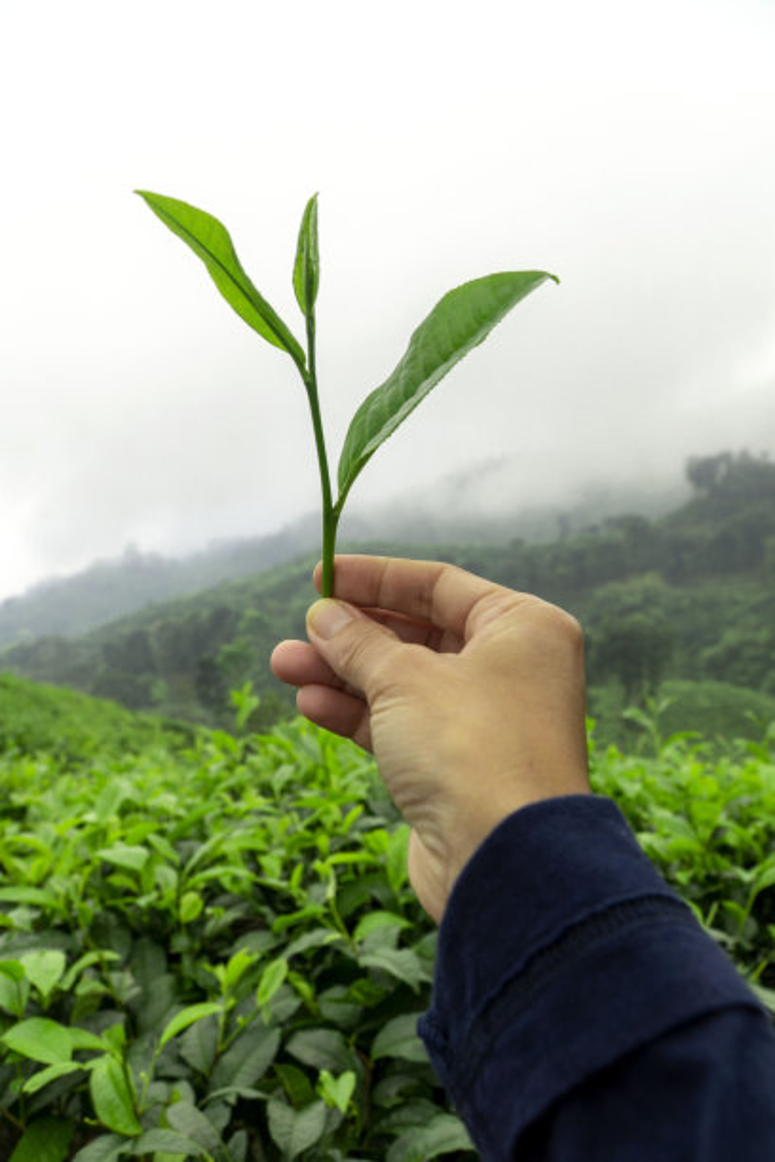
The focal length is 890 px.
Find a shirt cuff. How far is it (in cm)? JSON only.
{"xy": [559, 963], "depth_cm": 25.4}
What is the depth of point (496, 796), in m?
0.31
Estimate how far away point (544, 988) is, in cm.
25.3
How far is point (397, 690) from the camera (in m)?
0.36
